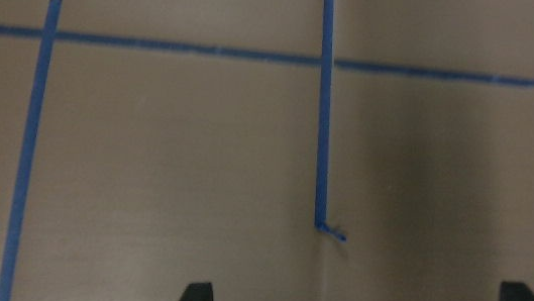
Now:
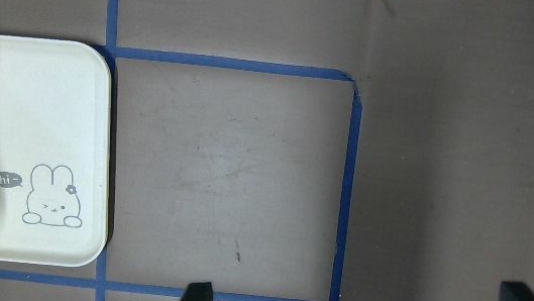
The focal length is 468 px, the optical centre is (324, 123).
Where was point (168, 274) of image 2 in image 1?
out of view
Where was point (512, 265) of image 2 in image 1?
out of view
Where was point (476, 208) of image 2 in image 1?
out of view
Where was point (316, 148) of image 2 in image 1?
out of view
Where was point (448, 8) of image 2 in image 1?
[403, 246]
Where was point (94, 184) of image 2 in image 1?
out of view
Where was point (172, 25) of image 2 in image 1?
[84, 288]
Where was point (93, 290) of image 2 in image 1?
out of view
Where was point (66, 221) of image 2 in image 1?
out of view
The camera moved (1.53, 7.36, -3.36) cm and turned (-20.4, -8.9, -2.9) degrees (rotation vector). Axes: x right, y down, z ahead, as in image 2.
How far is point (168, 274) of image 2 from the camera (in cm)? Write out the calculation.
In image 1: out of view, so can't triangulate
Depth ≈ 47.9 cm
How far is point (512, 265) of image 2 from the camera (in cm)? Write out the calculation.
In image 1: out of view, so can't triangulate
Depth ≈ 47.9 cm
